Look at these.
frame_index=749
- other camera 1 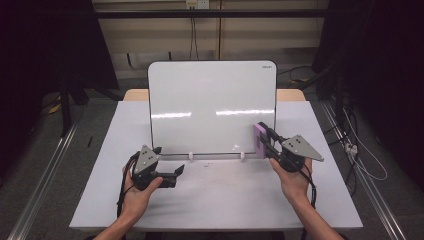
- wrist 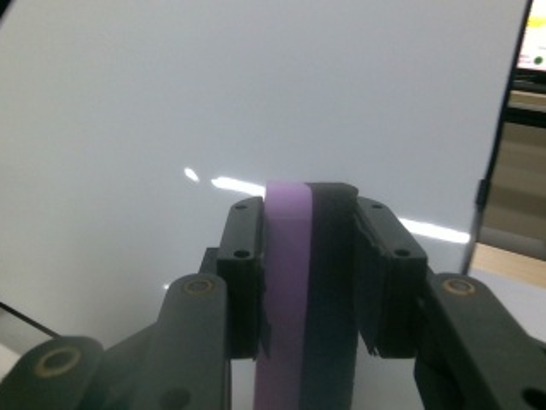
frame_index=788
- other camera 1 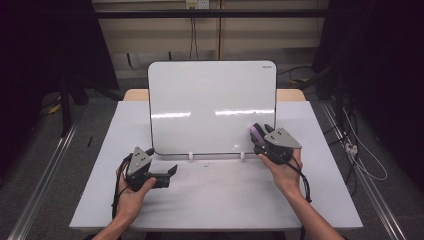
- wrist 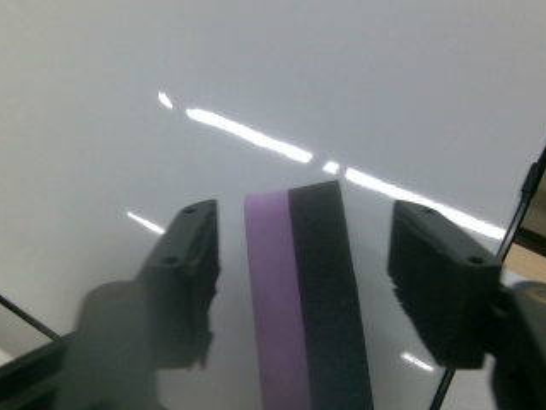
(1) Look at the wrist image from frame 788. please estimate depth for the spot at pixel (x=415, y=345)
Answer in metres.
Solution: About 0.134m.
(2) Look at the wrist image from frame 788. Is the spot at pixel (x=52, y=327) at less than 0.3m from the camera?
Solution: Yes.
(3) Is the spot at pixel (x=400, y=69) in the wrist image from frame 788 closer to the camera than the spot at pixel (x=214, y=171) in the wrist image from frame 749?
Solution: Yes.
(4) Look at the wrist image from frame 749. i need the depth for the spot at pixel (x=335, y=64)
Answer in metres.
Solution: About 0.212m.
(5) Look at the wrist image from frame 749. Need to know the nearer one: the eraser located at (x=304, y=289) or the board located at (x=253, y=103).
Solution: The eraser.
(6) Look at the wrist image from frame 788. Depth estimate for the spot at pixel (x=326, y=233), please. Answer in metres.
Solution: About 0.098m.
